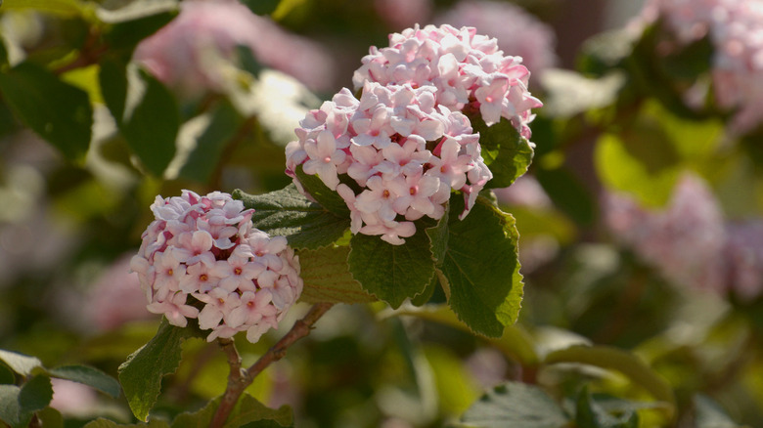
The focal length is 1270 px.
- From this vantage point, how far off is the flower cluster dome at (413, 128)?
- 44.5 cm
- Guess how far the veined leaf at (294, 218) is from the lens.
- 47.5 cm
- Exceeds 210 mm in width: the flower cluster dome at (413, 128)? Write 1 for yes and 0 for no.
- 0
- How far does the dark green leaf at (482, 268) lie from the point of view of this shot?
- 47.9 cm
